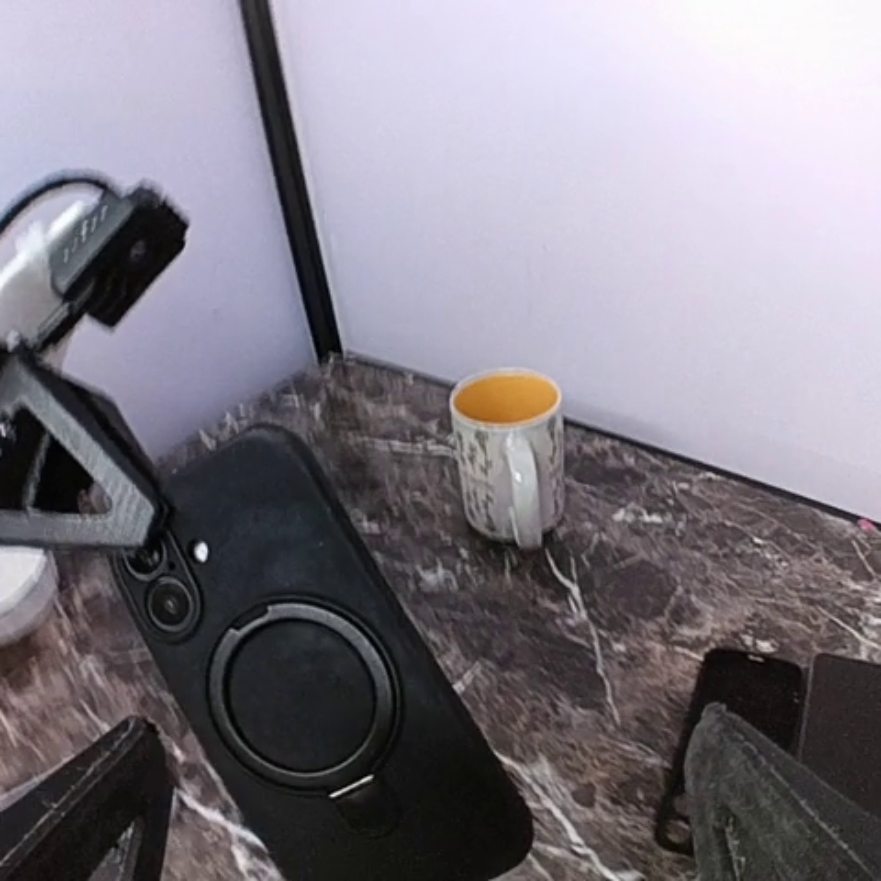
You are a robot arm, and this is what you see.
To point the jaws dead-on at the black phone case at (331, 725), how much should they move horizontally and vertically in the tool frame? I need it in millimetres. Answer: left 27, down 51
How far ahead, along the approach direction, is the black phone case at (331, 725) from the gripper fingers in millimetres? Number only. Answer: 48
